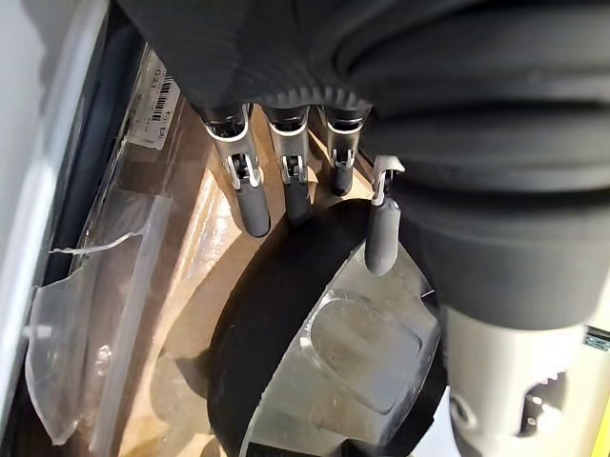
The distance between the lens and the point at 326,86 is 6.9 cm.
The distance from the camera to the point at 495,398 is 7.0 cm.
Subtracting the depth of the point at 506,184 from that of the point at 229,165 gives 7.5 cm.
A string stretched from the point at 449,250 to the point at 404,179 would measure 1.7 cm.
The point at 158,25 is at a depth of 6.0 cm.
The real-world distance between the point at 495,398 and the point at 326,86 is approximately 8.3 cm.
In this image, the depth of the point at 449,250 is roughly 6.0 cm.
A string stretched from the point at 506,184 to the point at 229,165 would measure 10.2 cm.
